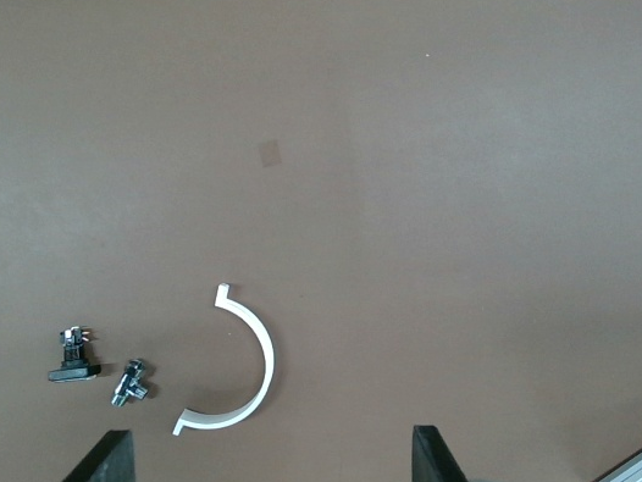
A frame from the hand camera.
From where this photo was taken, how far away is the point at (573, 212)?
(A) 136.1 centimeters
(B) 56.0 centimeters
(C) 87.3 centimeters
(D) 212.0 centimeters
B
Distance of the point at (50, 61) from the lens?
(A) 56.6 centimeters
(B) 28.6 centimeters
A
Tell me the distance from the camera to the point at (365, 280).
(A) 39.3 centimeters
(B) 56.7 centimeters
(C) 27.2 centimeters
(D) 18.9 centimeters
B
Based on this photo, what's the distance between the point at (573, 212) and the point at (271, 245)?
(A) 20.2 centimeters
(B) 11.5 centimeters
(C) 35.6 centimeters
C
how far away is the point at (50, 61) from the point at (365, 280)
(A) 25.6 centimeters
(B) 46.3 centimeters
B
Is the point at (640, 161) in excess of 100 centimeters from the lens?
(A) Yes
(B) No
B
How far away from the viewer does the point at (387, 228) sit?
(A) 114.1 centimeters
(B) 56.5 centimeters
B
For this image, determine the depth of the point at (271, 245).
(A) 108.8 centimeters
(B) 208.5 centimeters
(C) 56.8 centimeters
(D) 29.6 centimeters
C
